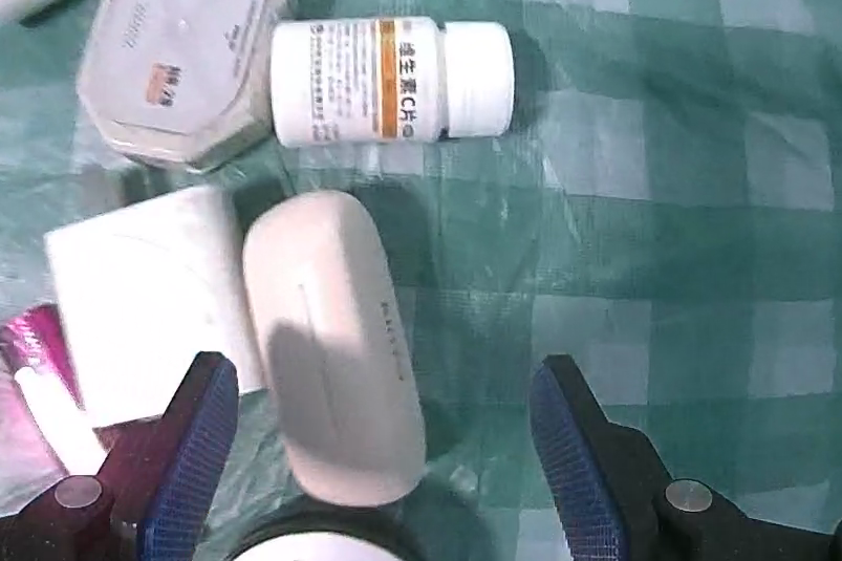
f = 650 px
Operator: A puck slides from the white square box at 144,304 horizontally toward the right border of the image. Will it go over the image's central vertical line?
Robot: Yes
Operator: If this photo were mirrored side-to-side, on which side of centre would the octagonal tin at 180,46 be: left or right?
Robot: Right
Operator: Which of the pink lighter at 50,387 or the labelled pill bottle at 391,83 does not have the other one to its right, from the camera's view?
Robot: The labelled pill bottle
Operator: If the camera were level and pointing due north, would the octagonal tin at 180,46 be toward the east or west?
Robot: West
